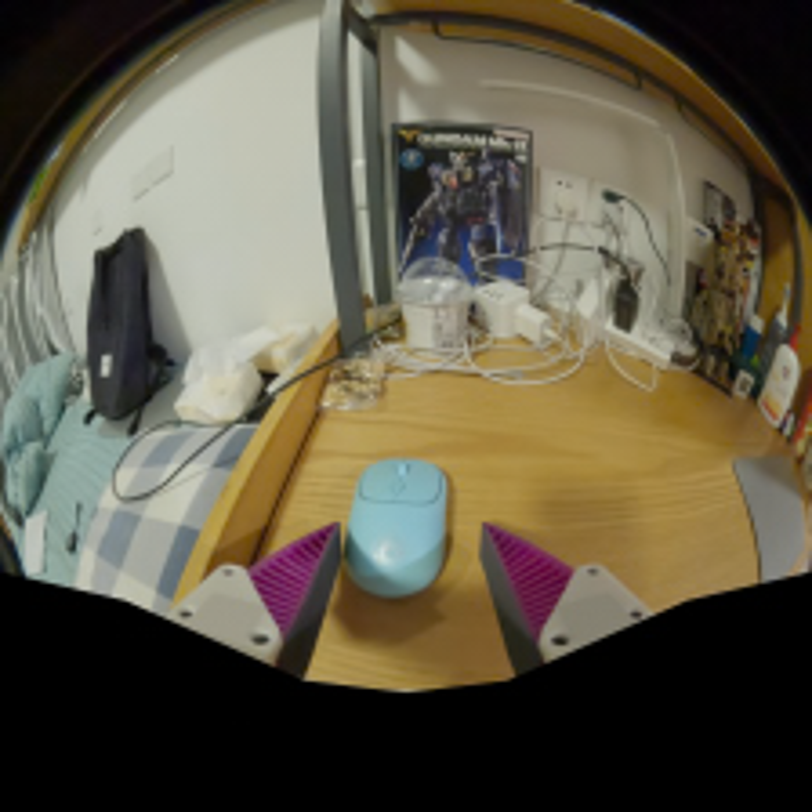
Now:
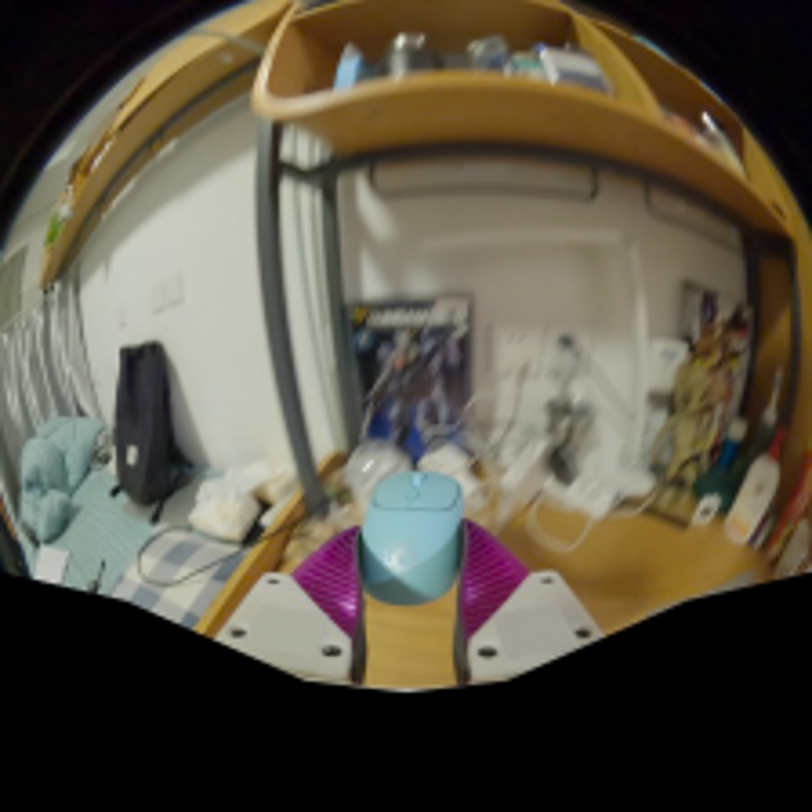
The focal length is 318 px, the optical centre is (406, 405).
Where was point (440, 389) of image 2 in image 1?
[495, 216]
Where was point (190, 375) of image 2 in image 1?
[174, 251]
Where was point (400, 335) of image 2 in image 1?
[454, 156]
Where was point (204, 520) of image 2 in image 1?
[195, 405]
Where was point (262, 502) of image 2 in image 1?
[265, 373]
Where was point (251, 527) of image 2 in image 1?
[255, 403]
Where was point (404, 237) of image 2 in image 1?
[448, 83]
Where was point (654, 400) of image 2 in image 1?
[685, 274]
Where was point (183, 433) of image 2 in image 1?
[162, 325]
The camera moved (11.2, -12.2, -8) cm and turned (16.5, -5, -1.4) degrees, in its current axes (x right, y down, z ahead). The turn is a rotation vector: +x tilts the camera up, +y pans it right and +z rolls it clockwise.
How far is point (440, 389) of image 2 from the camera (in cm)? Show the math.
In image 1: (495, 216)
Lens distortion: too large to triangulate
Depth ≈ 49.1 cm
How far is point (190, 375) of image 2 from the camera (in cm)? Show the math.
In image 1: (174, 251)
Lens distortion: too large to triangulate
Depth ≈ 72.7 cm
